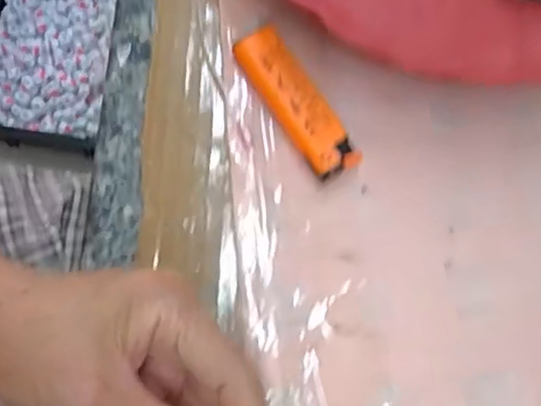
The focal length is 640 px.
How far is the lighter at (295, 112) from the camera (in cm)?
31.0
